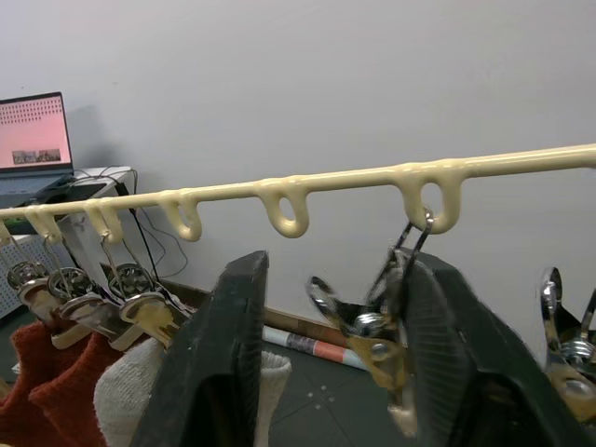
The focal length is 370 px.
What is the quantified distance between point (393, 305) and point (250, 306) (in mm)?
41

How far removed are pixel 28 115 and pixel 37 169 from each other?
0.161 m

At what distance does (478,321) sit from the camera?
0.069m

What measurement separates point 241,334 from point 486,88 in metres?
0.772

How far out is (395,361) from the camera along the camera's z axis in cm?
10.0

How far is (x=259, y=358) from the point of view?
0.081 metres

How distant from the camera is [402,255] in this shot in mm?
96

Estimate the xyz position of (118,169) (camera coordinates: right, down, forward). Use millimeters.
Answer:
(-513, -149, 1028)

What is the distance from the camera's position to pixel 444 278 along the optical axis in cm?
8.0

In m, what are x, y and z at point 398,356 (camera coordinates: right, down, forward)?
(0.027, 0.037, 0.099)

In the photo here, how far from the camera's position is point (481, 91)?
69.4cm

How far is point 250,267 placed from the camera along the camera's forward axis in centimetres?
8.8

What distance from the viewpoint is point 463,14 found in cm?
64.4

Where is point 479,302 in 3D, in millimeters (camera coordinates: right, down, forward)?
(37, 17, 75)

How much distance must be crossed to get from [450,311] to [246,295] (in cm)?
4.1

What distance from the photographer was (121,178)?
0.984 m
